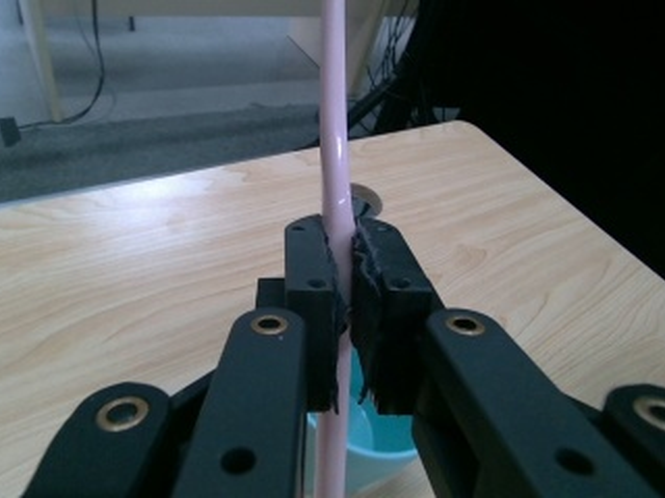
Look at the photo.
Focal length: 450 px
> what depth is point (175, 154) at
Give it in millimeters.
1361 mm
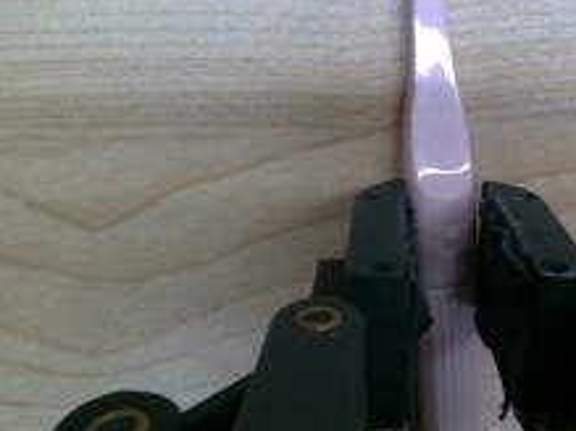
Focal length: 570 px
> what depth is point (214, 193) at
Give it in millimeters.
107 mm
